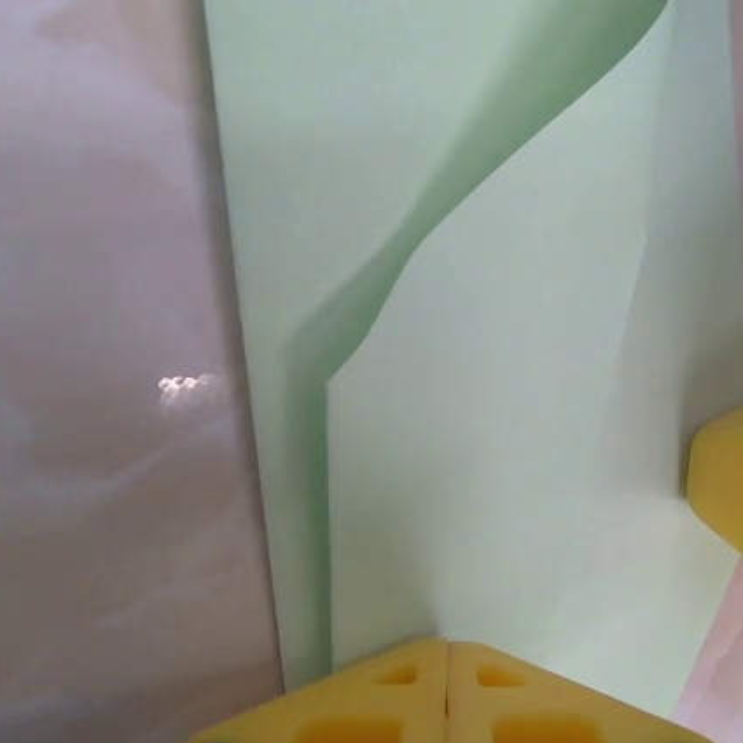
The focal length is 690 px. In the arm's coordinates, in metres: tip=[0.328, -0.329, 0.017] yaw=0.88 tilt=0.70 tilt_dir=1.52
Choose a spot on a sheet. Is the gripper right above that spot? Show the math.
Sheet: at (490, 439)
Spot straight below the gripper: (436, 668)
Gap right in the image: about 0.009 m
Gap up in the image: about 0.032 m
Image right, in the arm's axes = (cos(yaw), sin(yaw)) = (cos(0.88), sin(0.88)) = (0.637, 0.771)
Image up, in the arm's axes = (-sin(yaw), cos(yaw)) = (-0.771, 0.637)
Move = gap right * image right + gap up * image up = 0.009 * (0.637, 0.771) + 0.032 * (-0.771, 0.637) = (-0.019, 0.027) m
New position = tip + move = (0.328, -0.329) + (-0.019, 0.027) = (0.309, -0.302) m
Distance to move = sqrt((-0.019)^2 + 0.027^2) = 0.033 m
Lined up (within 0.02 m)? 0.033 >= 0.02, so no
